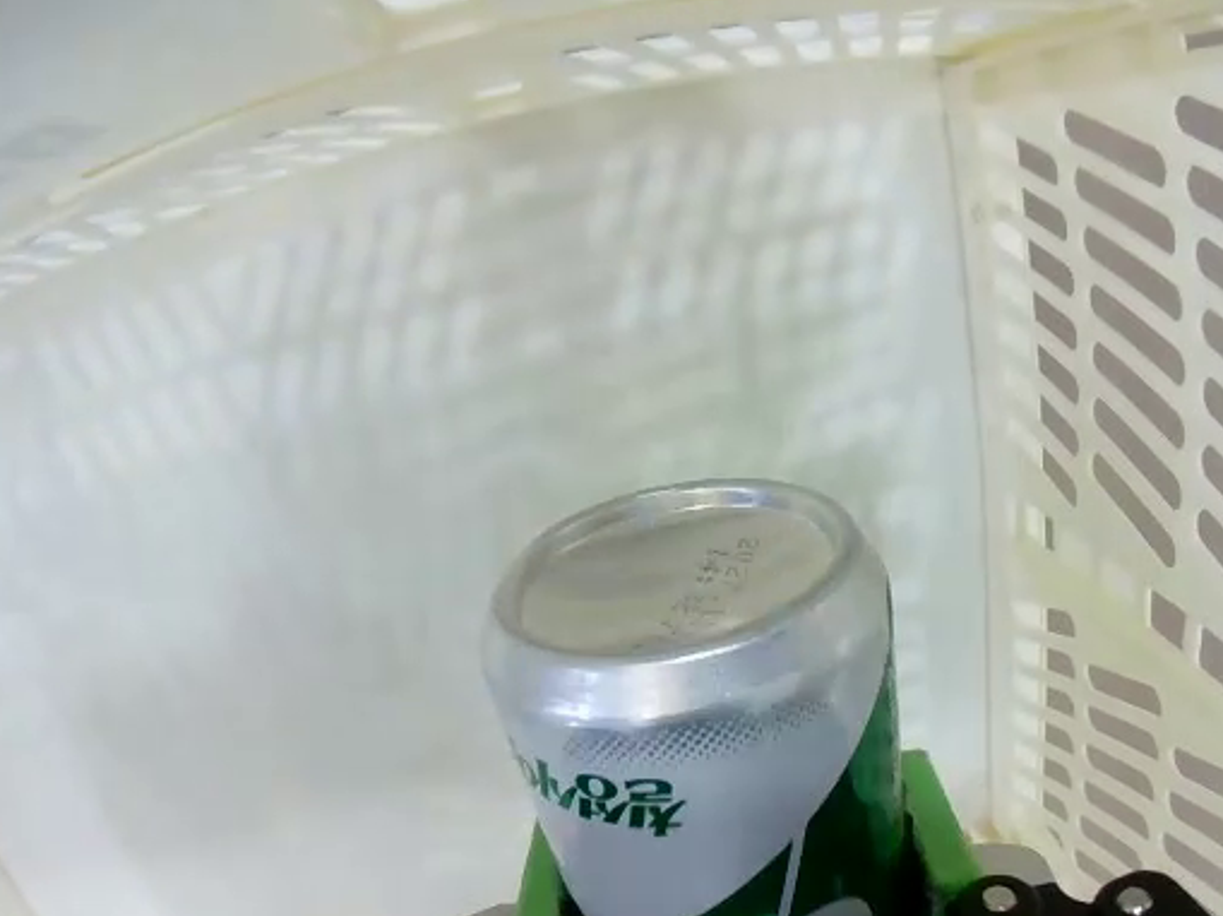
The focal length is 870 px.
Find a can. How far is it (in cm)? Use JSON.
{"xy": [690, 633], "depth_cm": 9.5}
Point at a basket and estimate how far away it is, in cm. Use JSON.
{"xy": [1070, 280], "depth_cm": 16.1}
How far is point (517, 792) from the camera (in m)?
0.244
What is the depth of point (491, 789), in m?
0.243
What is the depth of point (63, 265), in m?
0.170
